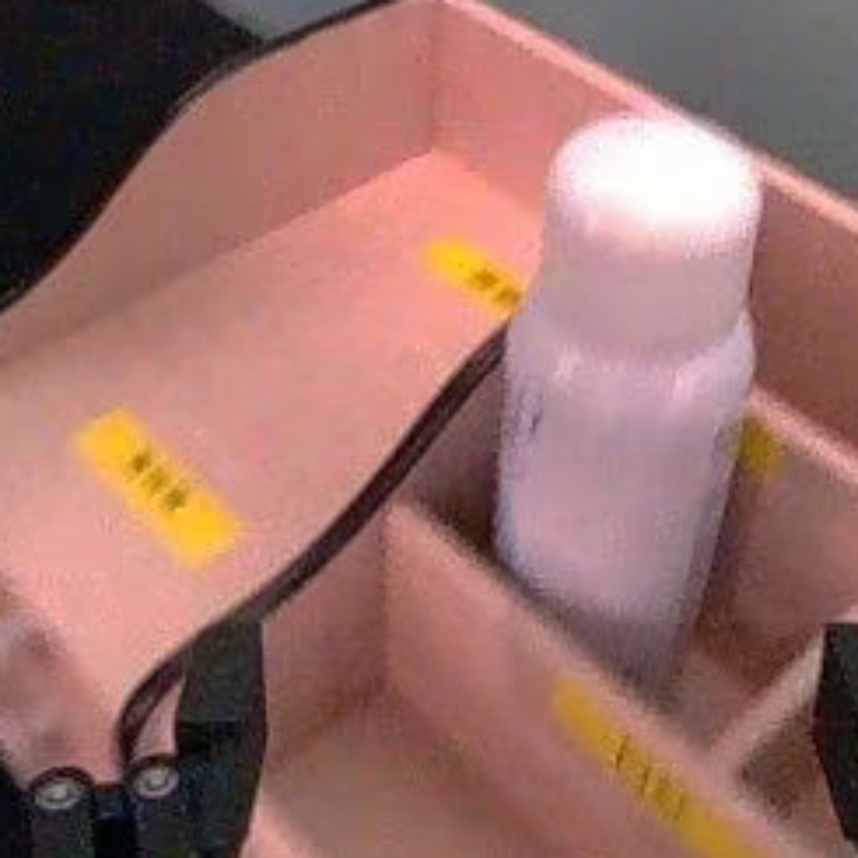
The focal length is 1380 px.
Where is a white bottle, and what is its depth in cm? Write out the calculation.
Location: (632, 334)
Endpoints: (507, 372), (740, 422)
Size in the image = √((740 − 507)² + (422 − 372)²) = 238 px
Actual size ≈ 4.1 cm
Depth = focal length × actual size / size in the image = 1380 × 4.1 / 238 = 23.8 cm
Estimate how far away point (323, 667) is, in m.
0.289
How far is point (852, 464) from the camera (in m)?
0.262
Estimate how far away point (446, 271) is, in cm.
36.7
